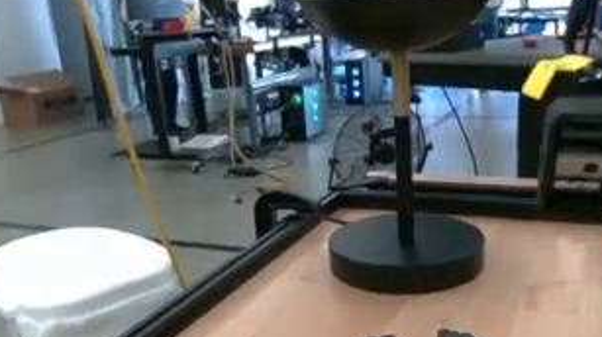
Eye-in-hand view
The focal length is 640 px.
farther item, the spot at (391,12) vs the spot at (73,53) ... the spot at (73,53)
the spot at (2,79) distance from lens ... 5.99 m
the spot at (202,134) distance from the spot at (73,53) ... 2.19 m
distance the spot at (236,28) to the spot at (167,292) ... 3.39 m
